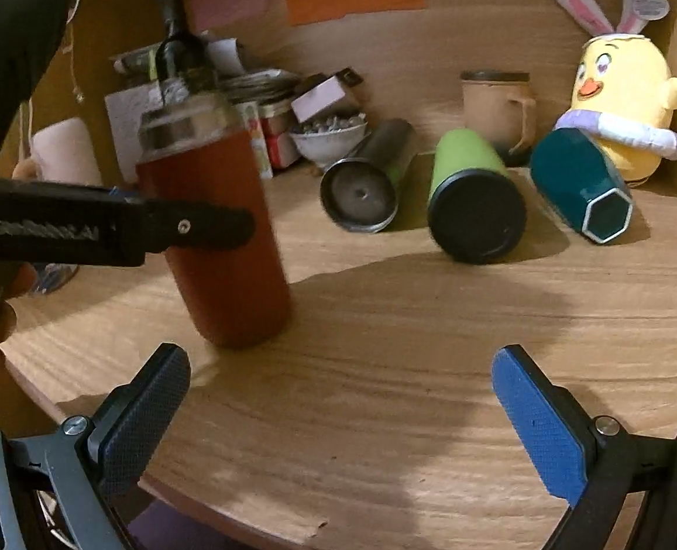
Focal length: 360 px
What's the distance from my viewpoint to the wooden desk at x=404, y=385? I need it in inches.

Somewhere near 6.2 in.

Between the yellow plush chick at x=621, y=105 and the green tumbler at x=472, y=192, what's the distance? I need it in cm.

23.6 cm or so.

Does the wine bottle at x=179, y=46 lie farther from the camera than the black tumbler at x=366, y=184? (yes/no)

yes

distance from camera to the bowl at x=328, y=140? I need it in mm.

The camera is 434 mm from the bowl at x=328, y=140.

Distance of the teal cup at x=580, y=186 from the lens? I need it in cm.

The camera is 21.4 cm from the teal cup at x=580, y=186.

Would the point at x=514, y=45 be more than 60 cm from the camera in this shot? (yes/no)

no

